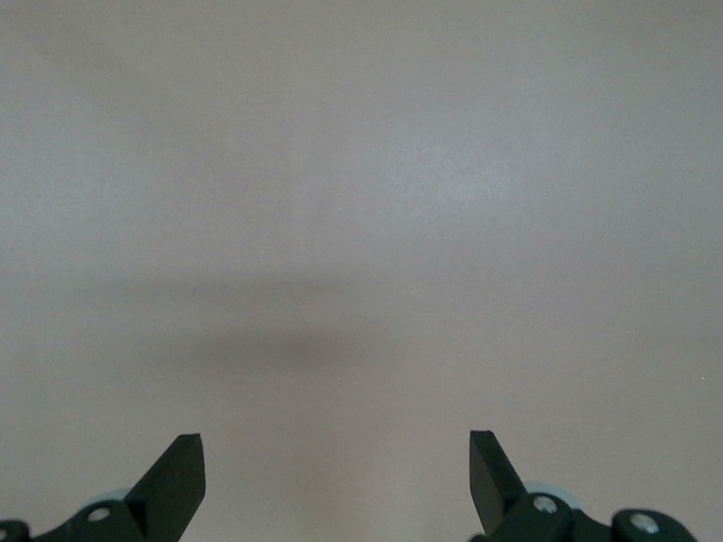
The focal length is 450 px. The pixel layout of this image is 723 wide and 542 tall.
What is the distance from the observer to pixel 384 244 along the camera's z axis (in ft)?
1.992

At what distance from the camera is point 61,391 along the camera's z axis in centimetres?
64.6

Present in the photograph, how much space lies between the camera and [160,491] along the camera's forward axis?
0.389 ft

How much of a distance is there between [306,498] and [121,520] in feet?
2.026

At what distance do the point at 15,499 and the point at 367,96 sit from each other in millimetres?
775

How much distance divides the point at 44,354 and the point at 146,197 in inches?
10.75

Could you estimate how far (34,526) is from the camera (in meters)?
0.672

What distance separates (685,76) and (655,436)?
48.6 cm

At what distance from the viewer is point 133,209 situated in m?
0.611

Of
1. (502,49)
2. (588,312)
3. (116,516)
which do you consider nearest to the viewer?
(116,516)

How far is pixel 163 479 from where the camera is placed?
12.2 centimetres

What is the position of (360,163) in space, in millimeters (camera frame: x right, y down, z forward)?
(-1, -141, 595)

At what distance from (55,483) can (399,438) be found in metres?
0.513

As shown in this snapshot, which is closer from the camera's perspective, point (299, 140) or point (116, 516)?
point (116, 516)

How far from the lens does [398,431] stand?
2.095 feet

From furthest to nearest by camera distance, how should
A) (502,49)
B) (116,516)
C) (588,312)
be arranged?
(588,312)
(502,49)
(116,516)

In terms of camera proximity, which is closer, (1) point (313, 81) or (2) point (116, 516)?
(2) point (116, 516)

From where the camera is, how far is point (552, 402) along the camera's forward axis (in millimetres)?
626

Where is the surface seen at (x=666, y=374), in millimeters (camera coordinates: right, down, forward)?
(424, 144, 615)

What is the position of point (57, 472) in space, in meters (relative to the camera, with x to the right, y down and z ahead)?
(-0.448, 0.298, 0.661)

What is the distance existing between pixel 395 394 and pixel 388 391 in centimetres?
1.1

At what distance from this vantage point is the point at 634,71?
1.858 feet

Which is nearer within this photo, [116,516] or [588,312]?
[116,516]
